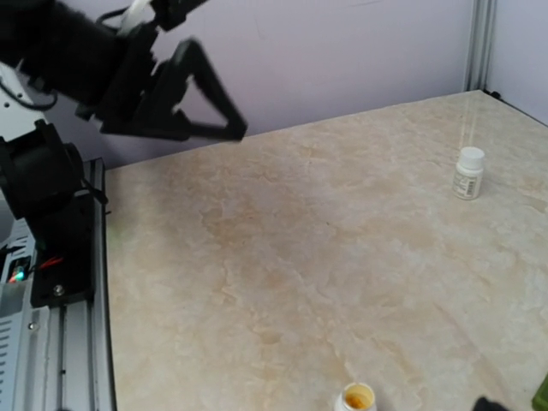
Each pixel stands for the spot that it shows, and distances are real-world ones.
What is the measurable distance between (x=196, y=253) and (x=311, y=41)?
1.376 ft

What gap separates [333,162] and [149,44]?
386mm

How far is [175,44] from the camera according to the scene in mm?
627

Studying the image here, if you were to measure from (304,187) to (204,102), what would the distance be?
24.4 centimetres

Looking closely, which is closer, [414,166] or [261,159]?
[414,166]

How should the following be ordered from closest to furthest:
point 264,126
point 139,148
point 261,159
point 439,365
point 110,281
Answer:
point 439,365 < point 110,281 < point 261,159 < point 139,148 < point 264,126

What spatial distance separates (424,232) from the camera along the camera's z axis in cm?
47.2

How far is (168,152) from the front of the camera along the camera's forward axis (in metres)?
0.719

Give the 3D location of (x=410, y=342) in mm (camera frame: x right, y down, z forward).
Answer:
(122, 118, 359)

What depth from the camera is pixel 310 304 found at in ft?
1.329

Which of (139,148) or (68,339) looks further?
(139,148)

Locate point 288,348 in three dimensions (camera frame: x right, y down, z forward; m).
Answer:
(0.016, 0.123, 0.367)

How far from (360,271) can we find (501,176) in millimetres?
272

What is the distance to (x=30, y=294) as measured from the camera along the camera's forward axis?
0.436 m

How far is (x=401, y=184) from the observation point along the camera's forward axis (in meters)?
0.552

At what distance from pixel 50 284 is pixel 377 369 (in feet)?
1.117

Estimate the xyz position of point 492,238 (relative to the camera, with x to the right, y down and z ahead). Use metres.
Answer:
(0.248, 0.036, 0.454)

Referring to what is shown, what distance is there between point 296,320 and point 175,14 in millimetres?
278

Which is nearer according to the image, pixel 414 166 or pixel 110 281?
pixel 110 281

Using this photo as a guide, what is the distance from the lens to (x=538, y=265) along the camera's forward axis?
41.2 cm

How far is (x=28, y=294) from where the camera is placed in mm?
437

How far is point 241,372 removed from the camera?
13.76 inches

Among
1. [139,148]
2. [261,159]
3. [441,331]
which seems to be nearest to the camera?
[441,331]
